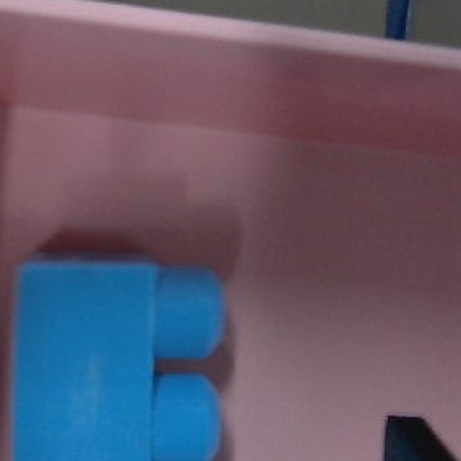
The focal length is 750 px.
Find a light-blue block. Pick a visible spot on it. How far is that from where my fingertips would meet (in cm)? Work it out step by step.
Where the fingertips would meet: pixel (195, 437), depth ≈ 16.0 cm
Light-blue block: pixel (103, 422), depth ≈ 20.8 cm
Ahead = object depth − fingertip depth = 20.8 − 16.0 = 4.8 cm
Right of the fingertips ≈ -2.2 cm
Down from the fingertips ≈ 1.3 cm
Distance = √(ahead² + right² + down²) = √(4.8² + (-2.2)² + 1.3²) = 5.4 cm
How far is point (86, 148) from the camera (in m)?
0.24
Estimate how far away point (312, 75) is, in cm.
16.8
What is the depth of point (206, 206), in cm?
24.6
